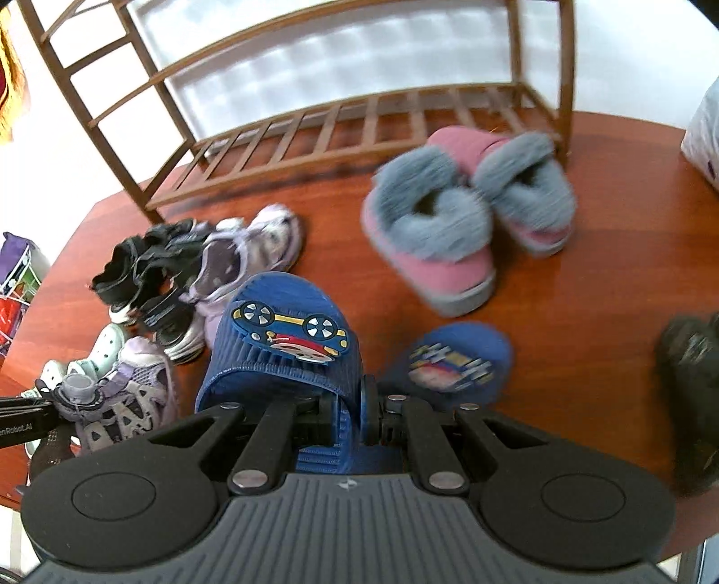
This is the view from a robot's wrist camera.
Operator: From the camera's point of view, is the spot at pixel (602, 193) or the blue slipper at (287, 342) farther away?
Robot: the spot at pixel (602, 193)
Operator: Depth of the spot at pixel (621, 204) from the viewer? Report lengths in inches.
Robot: 12.3 inches
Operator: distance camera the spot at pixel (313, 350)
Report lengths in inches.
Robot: 4.6 inches
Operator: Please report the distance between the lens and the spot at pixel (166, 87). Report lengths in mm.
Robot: 509 millimetres
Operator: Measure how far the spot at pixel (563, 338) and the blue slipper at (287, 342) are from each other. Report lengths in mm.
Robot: 248 millimetres
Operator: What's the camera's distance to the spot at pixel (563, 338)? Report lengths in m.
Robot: 0.249 metres
